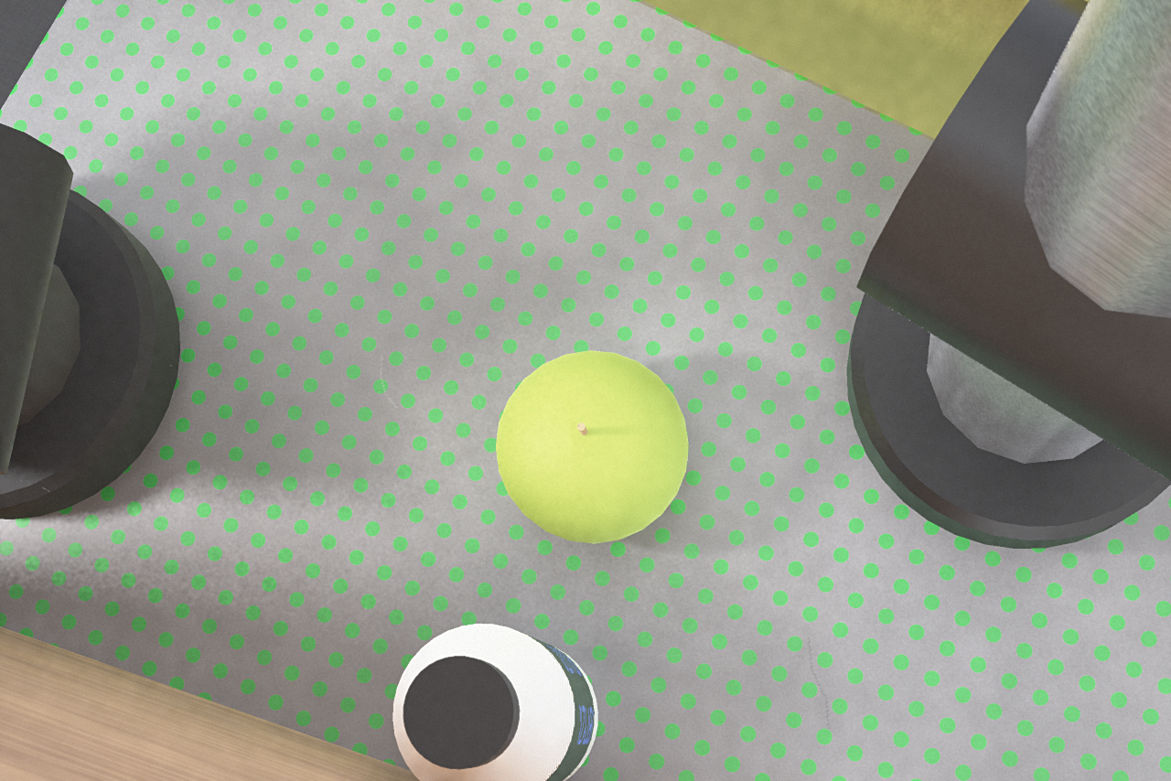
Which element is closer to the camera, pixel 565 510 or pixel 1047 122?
pixel 1047 122

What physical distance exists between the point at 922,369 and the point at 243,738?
245 millimetres

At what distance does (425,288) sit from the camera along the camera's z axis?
639 mm

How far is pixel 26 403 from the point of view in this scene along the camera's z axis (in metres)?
0.595

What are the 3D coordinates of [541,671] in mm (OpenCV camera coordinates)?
(-13, 80, 508)

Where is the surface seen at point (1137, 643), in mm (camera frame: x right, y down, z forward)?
(184, 84, 593)

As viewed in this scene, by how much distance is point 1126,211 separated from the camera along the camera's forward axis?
367 millimetres

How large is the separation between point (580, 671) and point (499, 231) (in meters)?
0.161

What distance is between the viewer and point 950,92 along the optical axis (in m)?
0.763

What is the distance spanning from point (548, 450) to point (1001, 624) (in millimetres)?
166

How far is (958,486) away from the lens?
57.3 cm

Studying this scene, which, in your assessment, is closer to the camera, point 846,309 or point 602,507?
point 602,507

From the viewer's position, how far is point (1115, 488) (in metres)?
0.568

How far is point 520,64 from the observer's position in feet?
2.138

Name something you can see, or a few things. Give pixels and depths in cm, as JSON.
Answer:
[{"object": "bottle", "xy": [493, 709], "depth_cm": 47.5}]

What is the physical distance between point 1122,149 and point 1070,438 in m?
0.190

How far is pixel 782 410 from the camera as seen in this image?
0.619 metres

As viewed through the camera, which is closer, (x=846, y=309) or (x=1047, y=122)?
(x=1047, y=122)
